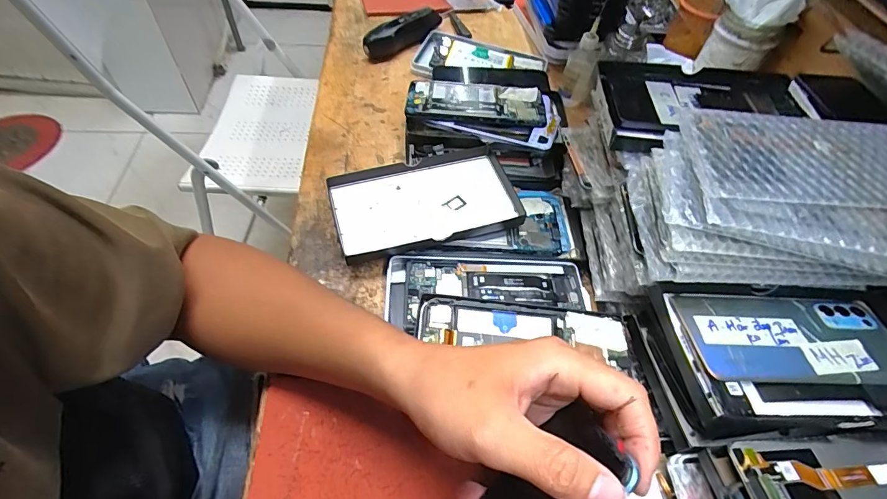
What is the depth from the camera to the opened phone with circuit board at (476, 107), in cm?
48.3
